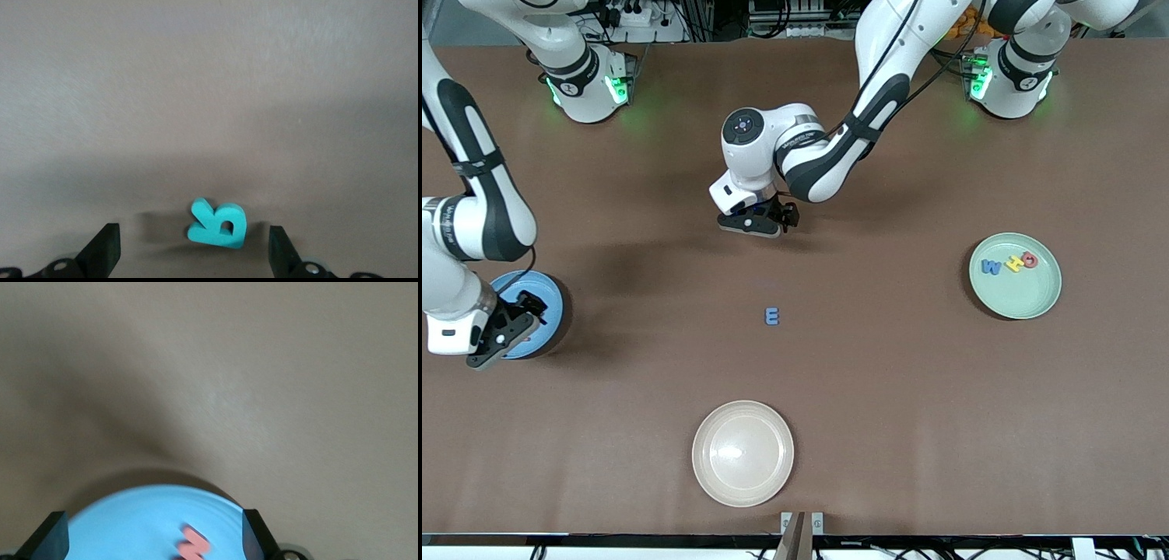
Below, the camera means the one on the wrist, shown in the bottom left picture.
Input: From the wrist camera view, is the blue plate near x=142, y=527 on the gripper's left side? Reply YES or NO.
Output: YES
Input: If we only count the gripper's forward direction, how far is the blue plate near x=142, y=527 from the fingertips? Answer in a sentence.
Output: Projected onto the approach axis, the distance from the fingertips to the blue plate near x=142, y=527 comes to 6.4 centimeters.
